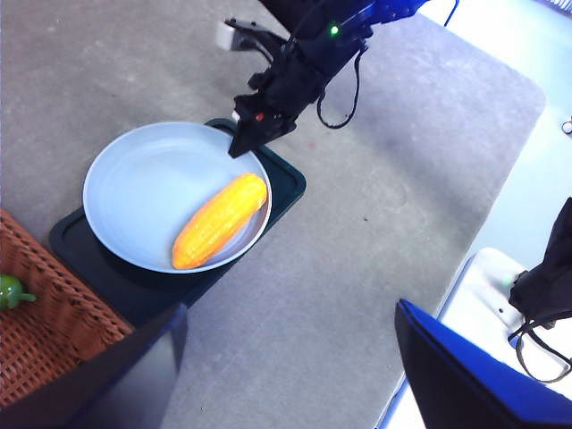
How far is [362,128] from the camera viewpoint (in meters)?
0.629

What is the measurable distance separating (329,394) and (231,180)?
0.263 meters

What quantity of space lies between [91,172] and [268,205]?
199mm

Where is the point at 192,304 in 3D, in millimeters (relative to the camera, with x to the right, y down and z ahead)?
(-104, 93, 422)

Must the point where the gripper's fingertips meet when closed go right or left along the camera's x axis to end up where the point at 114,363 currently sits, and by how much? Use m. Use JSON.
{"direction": "left", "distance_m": 0.039}

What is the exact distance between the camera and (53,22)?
2.017 feet

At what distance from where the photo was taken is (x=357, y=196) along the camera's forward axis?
553 mm

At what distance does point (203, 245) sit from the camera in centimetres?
42.9

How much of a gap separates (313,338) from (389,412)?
103 millimetres

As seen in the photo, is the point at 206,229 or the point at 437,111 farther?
the point at 437,111

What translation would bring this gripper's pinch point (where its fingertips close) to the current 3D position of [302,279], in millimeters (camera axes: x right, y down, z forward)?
(10, 44, 344)

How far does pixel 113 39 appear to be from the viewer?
621mm

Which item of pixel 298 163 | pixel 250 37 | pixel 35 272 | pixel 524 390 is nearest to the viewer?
pixel 524 390

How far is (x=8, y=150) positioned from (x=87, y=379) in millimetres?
507

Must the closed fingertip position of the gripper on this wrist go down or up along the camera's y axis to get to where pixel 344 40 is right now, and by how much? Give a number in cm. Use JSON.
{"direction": "up", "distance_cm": 20.0}

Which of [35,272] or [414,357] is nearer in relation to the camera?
[414,357]

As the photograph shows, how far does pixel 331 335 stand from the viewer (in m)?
0.438

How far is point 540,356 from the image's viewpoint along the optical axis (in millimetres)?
468

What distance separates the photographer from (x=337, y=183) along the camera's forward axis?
1.828 ft

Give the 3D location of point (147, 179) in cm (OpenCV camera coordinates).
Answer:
(-17.5, -4.3, 49.1)

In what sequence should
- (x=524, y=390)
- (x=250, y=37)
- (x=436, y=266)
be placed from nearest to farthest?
(x=524, y=390)
(x=250, y=37)
(x=436, y=266)

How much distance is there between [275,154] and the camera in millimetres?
555

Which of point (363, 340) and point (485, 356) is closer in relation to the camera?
point (485, 356)

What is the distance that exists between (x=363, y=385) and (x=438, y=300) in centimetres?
14.4

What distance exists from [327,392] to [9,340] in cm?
29.8

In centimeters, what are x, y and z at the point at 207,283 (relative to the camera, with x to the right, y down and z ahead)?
(-9.1, 7.4, 43.5)

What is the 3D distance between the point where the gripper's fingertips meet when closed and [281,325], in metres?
0.321
